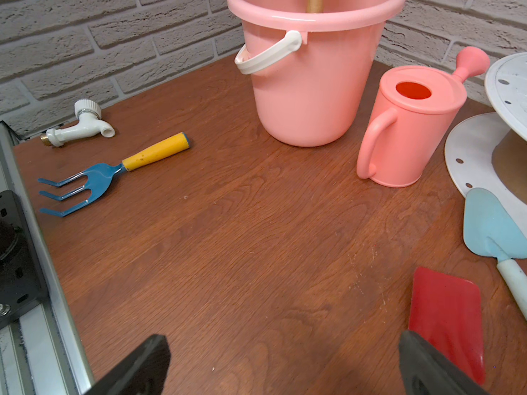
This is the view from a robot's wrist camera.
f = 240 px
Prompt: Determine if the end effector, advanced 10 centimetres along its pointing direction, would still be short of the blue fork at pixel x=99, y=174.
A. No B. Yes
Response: B.

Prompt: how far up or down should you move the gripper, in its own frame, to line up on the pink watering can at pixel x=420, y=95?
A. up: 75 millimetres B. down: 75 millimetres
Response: A.

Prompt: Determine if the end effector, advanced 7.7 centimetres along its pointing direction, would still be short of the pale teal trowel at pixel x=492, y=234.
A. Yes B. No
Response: A.

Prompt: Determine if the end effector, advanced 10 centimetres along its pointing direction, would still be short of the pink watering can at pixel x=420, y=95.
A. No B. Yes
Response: B.

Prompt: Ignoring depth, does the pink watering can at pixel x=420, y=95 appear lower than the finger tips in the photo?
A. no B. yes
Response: A.

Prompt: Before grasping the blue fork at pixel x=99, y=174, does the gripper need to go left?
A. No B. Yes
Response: B.

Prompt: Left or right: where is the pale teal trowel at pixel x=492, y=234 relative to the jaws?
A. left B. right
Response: B.

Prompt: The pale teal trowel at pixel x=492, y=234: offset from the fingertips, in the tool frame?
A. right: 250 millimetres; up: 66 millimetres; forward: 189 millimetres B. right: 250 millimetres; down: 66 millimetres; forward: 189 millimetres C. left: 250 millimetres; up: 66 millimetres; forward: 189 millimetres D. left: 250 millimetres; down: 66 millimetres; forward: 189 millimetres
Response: B.

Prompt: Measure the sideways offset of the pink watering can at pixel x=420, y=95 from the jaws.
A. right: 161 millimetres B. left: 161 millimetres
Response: A.

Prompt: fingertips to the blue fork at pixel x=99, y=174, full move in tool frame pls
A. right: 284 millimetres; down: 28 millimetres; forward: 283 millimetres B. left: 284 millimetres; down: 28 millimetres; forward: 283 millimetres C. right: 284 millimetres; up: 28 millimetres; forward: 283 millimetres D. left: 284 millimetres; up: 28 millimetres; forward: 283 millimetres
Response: B.

